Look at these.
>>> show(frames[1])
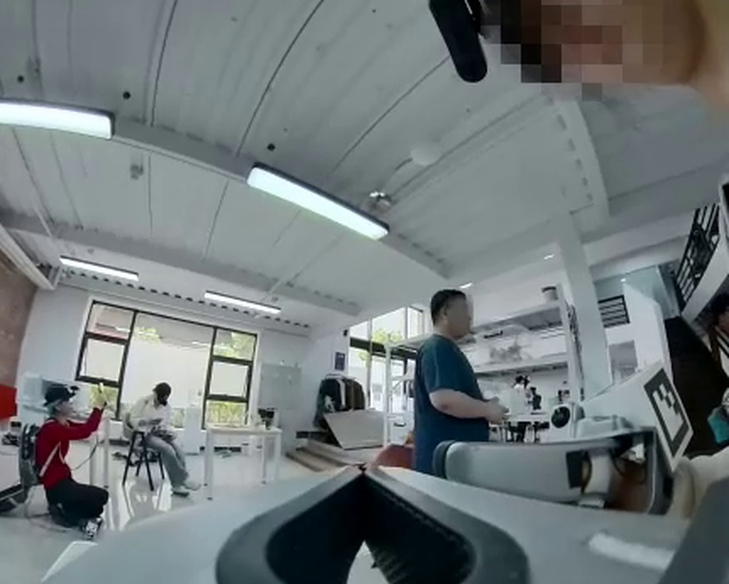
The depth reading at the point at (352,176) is 2.11 m.
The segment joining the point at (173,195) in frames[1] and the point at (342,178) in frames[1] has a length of 1.67 m.
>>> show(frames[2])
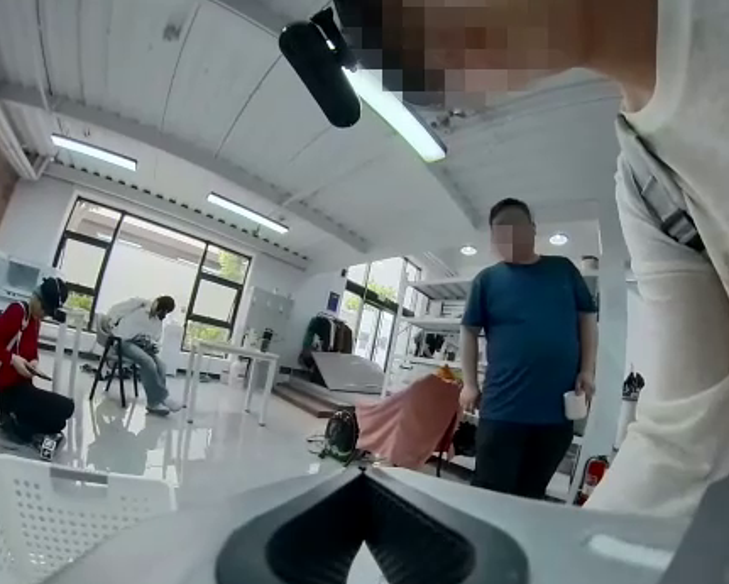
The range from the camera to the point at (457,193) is 2.73 m.
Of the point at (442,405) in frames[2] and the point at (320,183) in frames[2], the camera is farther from the point at (320,183) in frames[2].
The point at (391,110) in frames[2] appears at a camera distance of 1.64 m.
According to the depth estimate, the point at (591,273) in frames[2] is 1.65 m from the camera.
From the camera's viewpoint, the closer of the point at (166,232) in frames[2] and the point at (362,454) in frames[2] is the point at (362,454) in frames[2].
